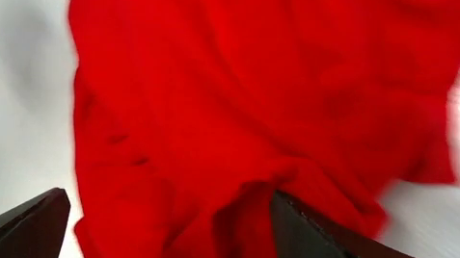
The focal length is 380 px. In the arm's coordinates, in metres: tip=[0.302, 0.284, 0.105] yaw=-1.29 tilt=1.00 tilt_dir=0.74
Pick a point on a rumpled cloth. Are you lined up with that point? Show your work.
Rumpled cloth: at (261, 64)
Where the gripper would land, going straight down: (239, 185)
Error right in the image: about 0.008 m
Error up in the image: about 0.064 m
Image right, in the arm's axes = (cos(yaw), sin(yaw)) = (cos(-1.29), sin(-1.29)) = (0.277, -0.961)
Image up, in the arm's axes = (-sin(yaw), cos(yaw)) = (0.961, 0.277)
Move = error right * image right + error up * image up = 0.008 * (0.277, -0.961) + 0.064 * (0.961, 0.277) = (0.064, 0.010) m
Goal = tip + move = (0.302, 0.284) + (0.064, 0.010) = (0.366, 0.294) m
Length of the move = sqrt(0.064^2 + 0.010^2) = 0.065 m
Lined up (within 0.02 m)? 0.065 >= 0.02, so no
